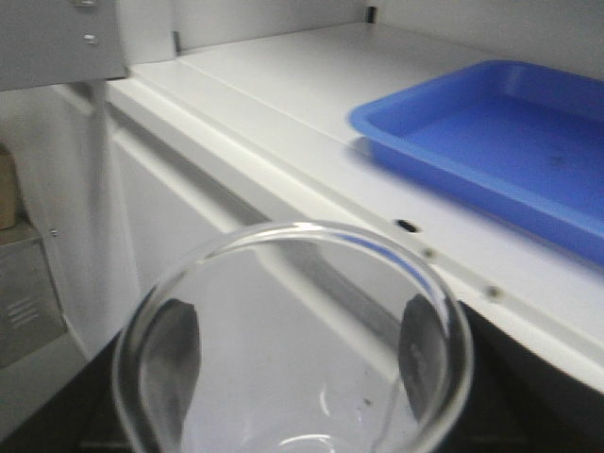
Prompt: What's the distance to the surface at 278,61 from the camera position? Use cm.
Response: approx. 54.9 cm

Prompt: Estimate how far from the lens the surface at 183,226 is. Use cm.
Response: approx. 46.4 cm

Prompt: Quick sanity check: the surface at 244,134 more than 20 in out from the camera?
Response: no

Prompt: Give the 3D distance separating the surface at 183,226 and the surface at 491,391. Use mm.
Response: approx. 411 mm

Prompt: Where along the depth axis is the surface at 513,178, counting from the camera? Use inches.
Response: approx. 13.6 in

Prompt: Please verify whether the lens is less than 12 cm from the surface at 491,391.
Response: yes

